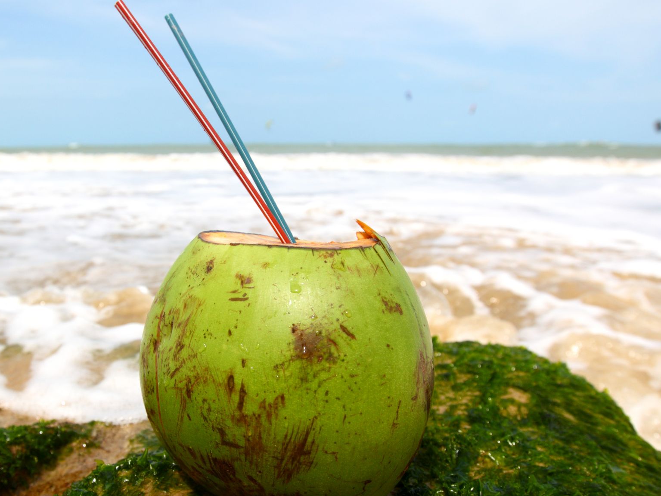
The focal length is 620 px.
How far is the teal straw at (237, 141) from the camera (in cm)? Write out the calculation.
Endpoints: (168, 14), (292, 242)
Real span ~ 15.5 cm
Span in the image = sqrt((292 - 168)**2 + (242 - 14)**2) = 260 px
Distance from the camera = focal length * real span / span in the image = 620 * 15.5 / 260 = 37.0 cm
